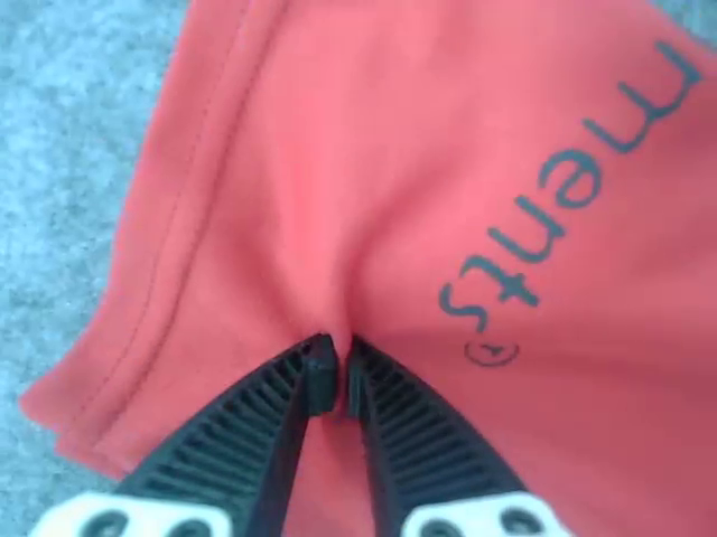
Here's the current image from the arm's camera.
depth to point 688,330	114 mm
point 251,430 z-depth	95 mm
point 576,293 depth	115 mm
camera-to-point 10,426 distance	128 mm
